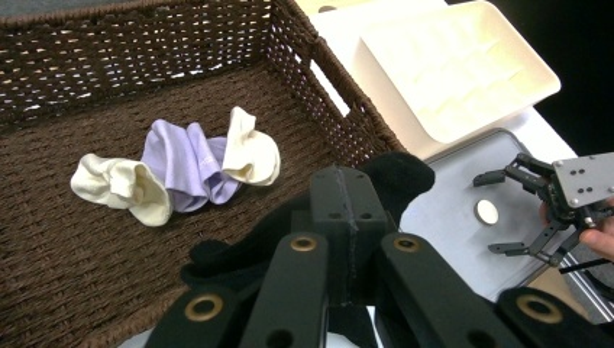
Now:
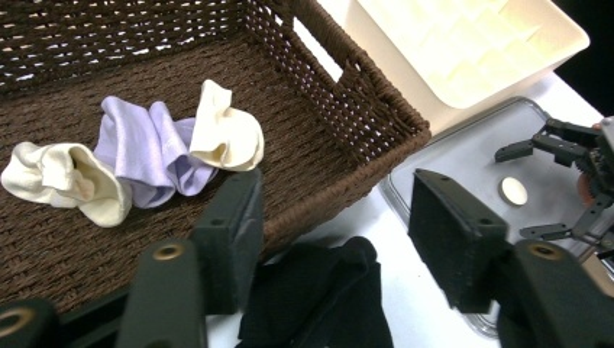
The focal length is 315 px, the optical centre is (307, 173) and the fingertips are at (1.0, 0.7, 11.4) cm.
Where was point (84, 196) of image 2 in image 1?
[136, 200]
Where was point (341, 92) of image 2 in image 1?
[347, 125]
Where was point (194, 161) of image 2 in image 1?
[224, 176]
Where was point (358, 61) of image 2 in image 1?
[363, 105]
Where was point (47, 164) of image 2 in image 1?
[114, 176]
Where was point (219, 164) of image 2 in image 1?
[244, 180]
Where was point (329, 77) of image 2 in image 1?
[338, 112]
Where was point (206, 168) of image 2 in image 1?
[232, 182]
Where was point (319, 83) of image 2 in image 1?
[329, 114]
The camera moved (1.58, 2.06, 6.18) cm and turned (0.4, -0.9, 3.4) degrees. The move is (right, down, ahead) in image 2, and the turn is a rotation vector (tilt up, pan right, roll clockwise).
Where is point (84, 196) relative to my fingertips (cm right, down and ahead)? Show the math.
Match in image 1: (136, 200)
Lens distortion: small
Corrected for the turn = (136, 200) rotated by (-0.4, 0.9, -3.4) degrees = (144, 212)
Disparity in x = 144 - 84 = 60 px
Pixels from centre = 144 - 307 = -163 px
Depth = (focal length * move right - pixels from centre * move ahead) / disparity = (315 * 1.58 - (-163) * 6.18) / 60 = (497.7 - (-1007.34)) / 60 = 1505.04 / 60 = 25.1 cm
Right of the camera: about -17.9 cm
Down from the camera: about 1.8 cm
Offset = (right, down, depth) - fingertips = (-17.9, 1.8, 25.1) - (1.0, 0.7, 11.4) = (-18.9, 1.1, 13.7) cm
Between the fingers? no
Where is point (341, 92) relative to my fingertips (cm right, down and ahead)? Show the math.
Match in image 1: (347, 125)
Lens distortion: small
Corrected for the turn = (347, 125) rotated by (-0.4, 0.9, -3.4) degrees = (349, 125)
Disparity in y = 125 - 92 = 33 px
Pixels from centre = 125 - 173 = -48 px
Depth = (focal length * move down - pixels from centre * move ahead) / disparity = (315 * 2.06 - (-48) * 6.18) / 33 = (648.9 - (-296.64)) / 33 = 945.54 / 33 = 28.7 cm
Right of the camera: about 3.0 cm
Down from the camera: about -7.5 cm
Offset = (right, down, depth) - fingertips = (3.0, -7.5, 28.7) - (1.0, 0.7, 11.4) = (2.0, -8.2, 17.3) cm
Between the fingers? no
